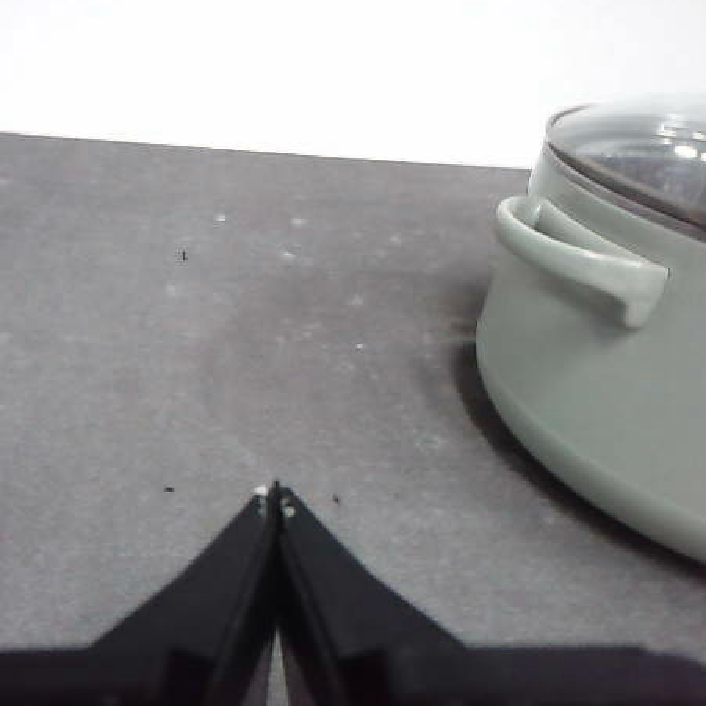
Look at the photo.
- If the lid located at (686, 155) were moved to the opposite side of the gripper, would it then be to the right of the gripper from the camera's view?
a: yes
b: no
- b
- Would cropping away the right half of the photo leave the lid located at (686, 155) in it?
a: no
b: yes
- a
